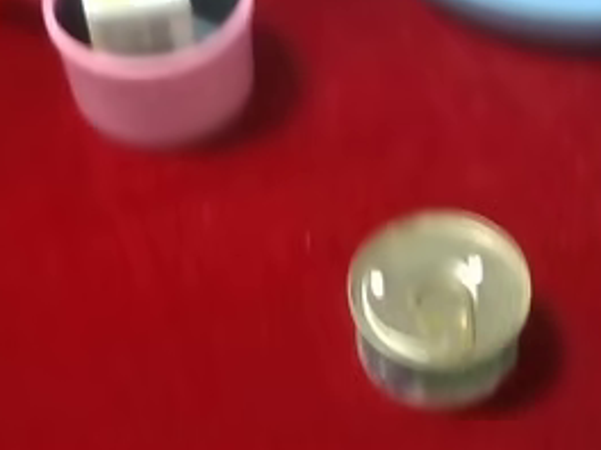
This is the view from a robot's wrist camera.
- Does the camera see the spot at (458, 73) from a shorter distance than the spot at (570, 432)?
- No.
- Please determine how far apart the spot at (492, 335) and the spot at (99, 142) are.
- Straight-line distance, the spot at (492, 335) to the spot at (99, 142): 7.8 inches.
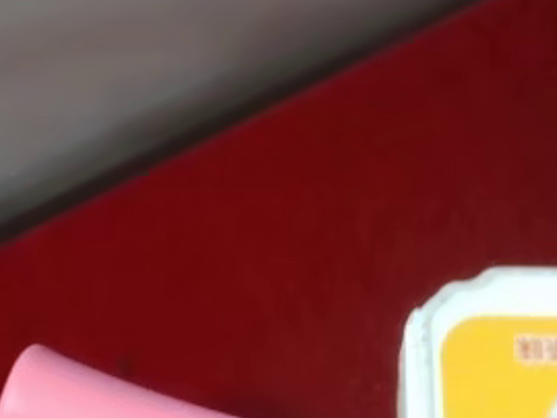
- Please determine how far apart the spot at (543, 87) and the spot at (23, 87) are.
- Straight-line distance, the spot at (543, 87) to the spot at (23, 87): 5.0 inches.
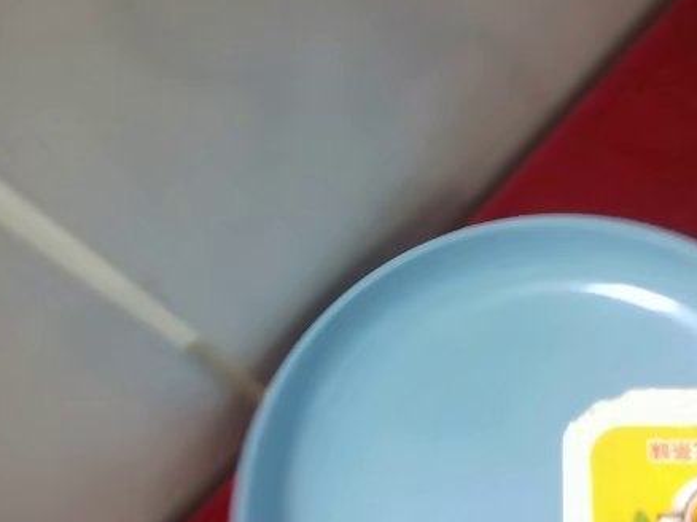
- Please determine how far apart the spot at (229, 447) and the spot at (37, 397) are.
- Straight-line distance, the spot at (229, 447) to the spot at (37, 397): 3.8 inches.
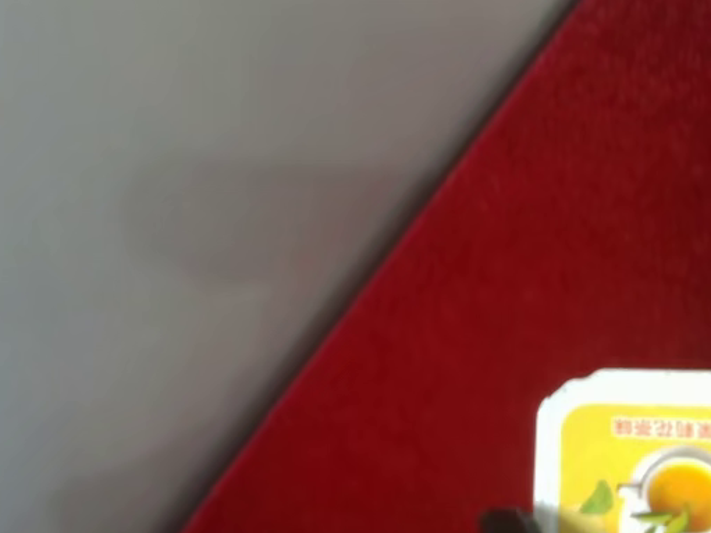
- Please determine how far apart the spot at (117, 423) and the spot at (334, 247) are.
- Straight-line distance, the spot at (117, 423) to the spot at (334, 247): 3.0 inches.
